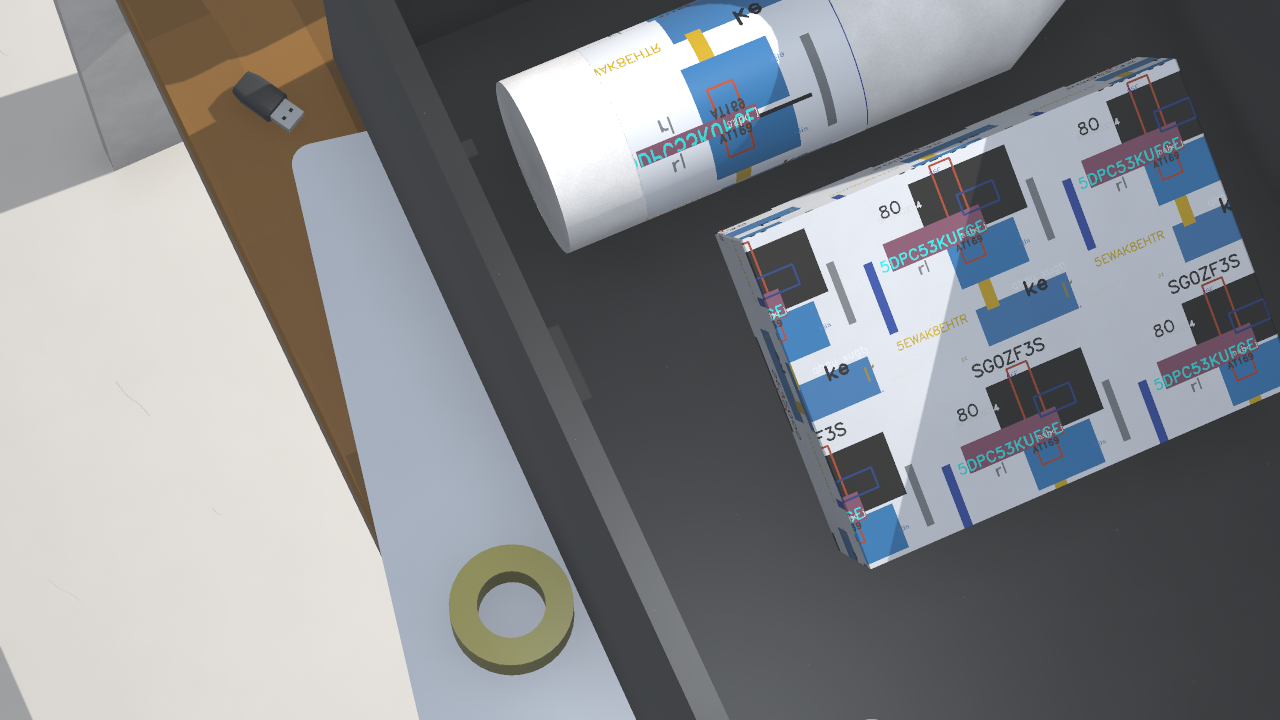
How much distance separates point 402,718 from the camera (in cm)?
242.6

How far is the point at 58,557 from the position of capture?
245.9 cm

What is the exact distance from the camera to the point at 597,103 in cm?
178.1

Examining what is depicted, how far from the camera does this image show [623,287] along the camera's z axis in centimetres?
184.5

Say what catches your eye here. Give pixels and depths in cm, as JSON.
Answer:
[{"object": "box", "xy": [1005, 309], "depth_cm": 174.5}, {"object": "plug", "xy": [267, 101], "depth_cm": 186.8}]

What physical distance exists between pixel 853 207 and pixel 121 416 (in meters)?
0.88

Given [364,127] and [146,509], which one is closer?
[364,127]

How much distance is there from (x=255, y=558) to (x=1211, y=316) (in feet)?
2.87

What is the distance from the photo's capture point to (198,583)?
2.45m

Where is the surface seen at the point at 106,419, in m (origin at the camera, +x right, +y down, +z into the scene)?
(-0.347, 0.039, 2.489)

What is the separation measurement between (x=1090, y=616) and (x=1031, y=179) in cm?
21.1

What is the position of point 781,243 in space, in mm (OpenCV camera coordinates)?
(64, -52, 1723)

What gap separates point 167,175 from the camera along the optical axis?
8.349 ft

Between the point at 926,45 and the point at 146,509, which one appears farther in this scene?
the point at 146,509

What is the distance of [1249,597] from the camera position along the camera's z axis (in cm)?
179.6

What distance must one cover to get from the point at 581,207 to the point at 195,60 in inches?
9.04

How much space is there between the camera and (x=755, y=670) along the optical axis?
5.852ft

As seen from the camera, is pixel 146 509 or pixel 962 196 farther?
pixel 146 509
